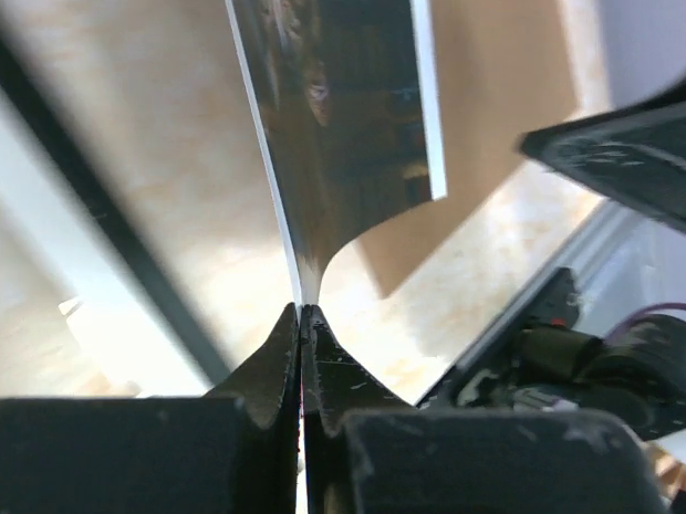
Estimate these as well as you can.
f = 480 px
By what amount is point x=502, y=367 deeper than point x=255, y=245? About 167 mm
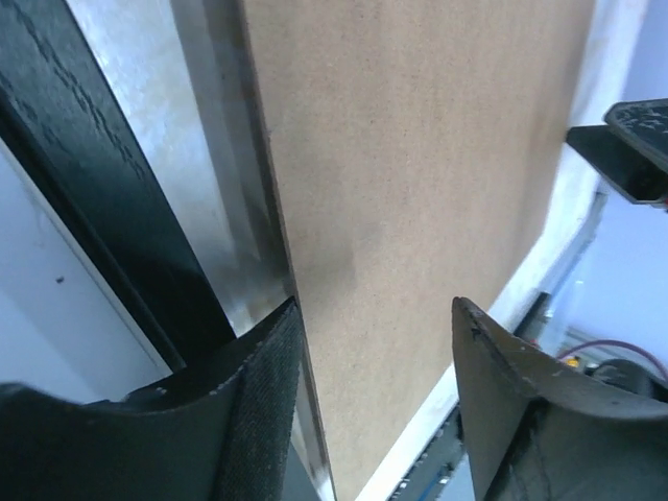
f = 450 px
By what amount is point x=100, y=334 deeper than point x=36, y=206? About 21 mm
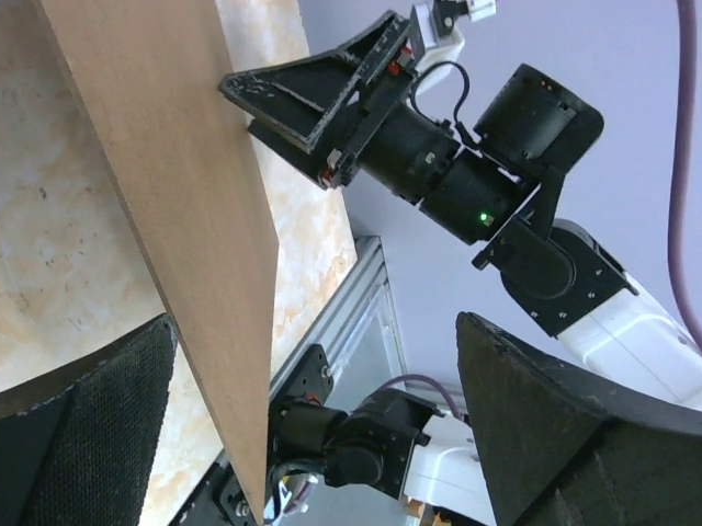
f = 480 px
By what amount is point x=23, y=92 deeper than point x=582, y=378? About 146 mm
